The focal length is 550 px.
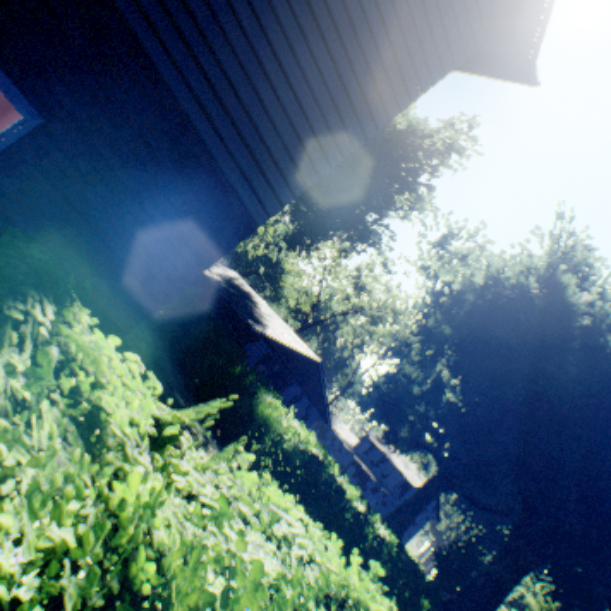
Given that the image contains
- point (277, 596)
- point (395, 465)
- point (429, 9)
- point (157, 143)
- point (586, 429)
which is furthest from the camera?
point (395, 465)

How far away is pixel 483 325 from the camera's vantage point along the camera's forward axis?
29.7 metres

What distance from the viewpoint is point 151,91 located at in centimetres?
424

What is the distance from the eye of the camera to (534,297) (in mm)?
30077

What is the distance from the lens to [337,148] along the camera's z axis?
218 inches

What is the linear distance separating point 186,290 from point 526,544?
22849 mm

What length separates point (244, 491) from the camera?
3.52 metres

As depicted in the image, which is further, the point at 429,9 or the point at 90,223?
the point at 429,9

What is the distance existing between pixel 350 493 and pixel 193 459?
89.3ft

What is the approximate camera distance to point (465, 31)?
18.6 ft

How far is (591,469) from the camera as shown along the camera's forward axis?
2726cm

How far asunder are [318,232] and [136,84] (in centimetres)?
4215

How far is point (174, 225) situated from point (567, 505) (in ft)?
98.8

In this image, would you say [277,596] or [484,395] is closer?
[277,596]

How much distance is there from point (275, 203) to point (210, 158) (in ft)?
2.96

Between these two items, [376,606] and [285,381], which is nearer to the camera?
[376,606]

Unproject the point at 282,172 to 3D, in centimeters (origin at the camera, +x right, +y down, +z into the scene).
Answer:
(-24, -134, 533)

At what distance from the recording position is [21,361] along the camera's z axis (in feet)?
6.50

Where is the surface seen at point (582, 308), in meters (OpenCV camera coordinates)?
(13.22, -0.11, 27.88)

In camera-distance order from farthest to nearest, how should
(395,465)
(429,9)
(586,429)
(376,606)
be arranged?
(395,465), (586,429), (429,9), (376,606)

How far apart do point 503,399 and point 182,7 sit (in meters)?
26.2

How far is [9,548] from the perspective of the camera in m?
1.37

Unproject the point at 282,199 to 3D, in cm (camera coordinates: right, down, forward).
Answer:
(-25, -109, 550)
